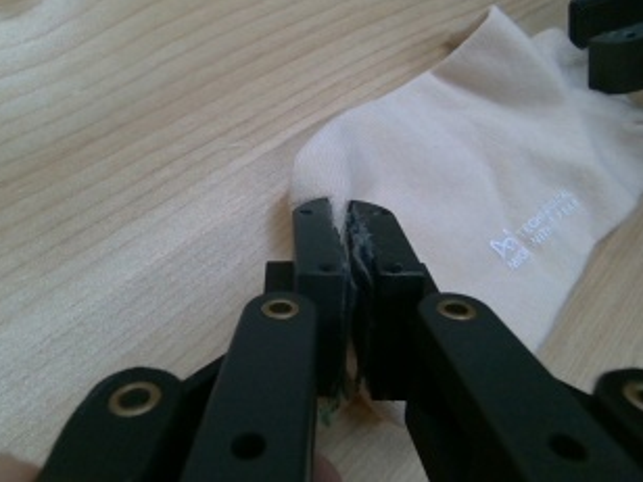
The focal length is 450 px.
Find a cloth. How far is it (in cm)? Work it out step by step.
Pixel: (510, 161)
Edges: (391, 91), (596, 242)
Size in the image = √((596 - 391)² + (242 - 91)²) = 255 px
True size ≈ 8.3 cm
Distance from the camera = focal length · true size / size in the image = 450 · 8.3 / 255 = 14.6 cm
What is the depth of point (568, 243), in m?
0.14
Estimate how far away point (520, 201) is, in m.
0.14
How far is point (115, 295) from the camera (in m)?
0.10
